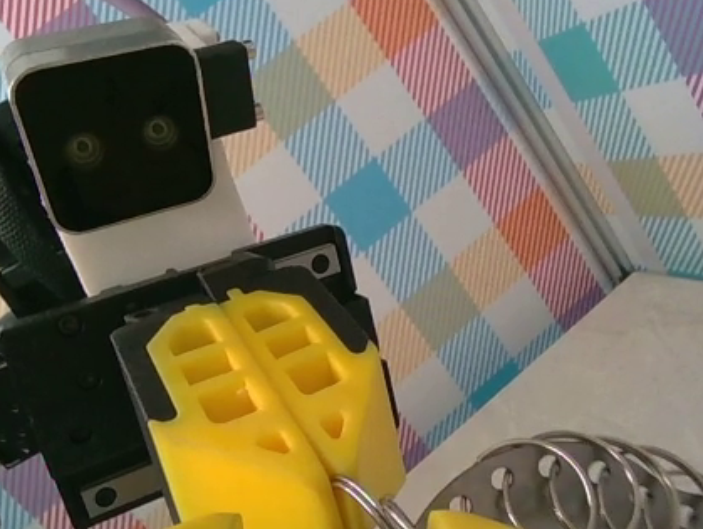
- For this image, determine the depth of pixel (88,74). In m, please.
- 0.143 metres
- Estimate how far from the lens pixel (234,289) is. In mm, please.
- 163 millimetres
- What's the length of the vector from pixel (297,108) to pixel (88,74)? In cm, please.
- 69.6 centimetres
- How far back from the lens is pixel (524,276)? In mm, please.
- 943 millimetres
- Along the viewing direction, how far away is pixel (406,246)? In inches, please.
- 34.7 inches
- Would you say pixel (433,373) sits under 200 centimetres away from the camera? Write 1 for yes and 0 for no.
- 1
